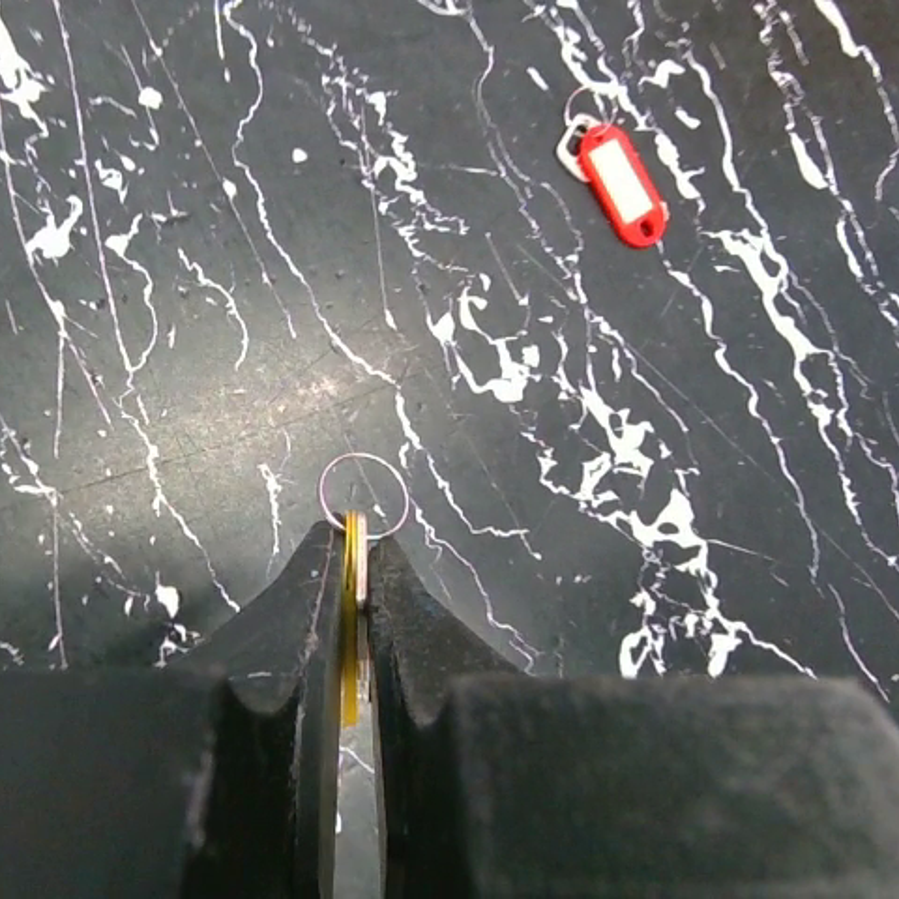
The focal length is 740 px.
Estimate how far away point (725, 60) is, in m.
0.305
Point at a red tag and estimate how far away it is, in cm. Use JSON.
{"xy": [609, 160], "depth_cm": 27.4}
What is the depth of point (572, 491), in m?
0.257
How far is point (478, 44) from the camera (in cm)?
26.7
